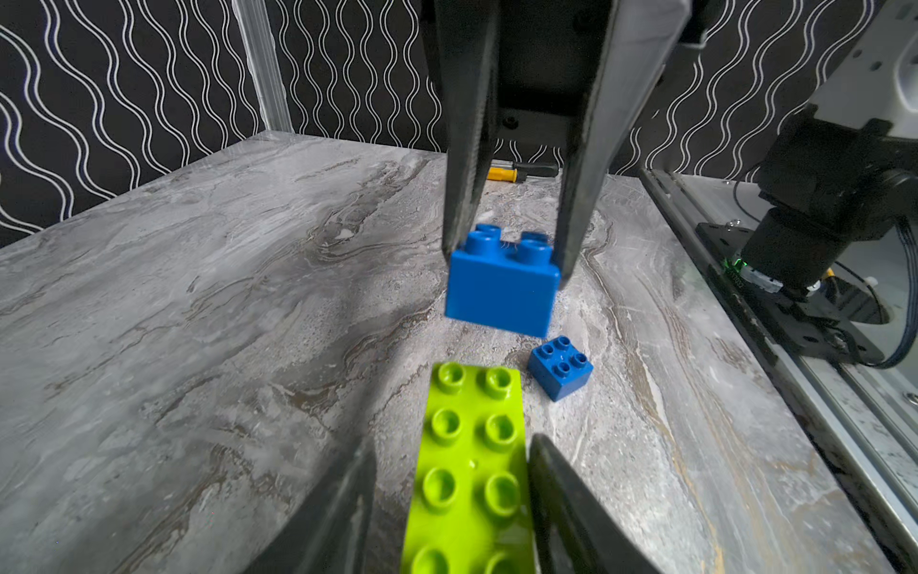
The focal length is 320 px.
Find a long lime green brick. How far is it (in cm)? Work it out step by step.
Pixel: (470, 517)
Opposite edges: (417, 468), (526, 468)
Apparent size = 526 - 417 = 109 px
True size ≈ 2.8 cm
Depth = focal length * true size / apparent size = 320 * 2.8 / 109 = 8.2 cm
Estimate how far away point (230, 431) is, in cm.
19.7
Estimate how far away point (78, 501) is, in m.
0.166
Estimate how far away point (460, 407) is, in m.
0.093
